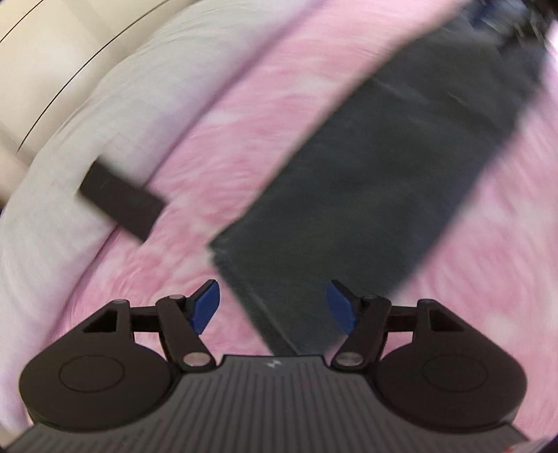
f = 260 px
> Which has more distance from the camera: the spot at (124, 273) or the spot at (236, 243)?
The spot at (124, 273).
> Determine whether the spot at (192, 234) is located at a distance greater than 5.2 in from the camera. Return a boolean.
True
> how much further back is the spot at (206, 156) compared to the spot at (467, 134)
Roughly 5.1 in.
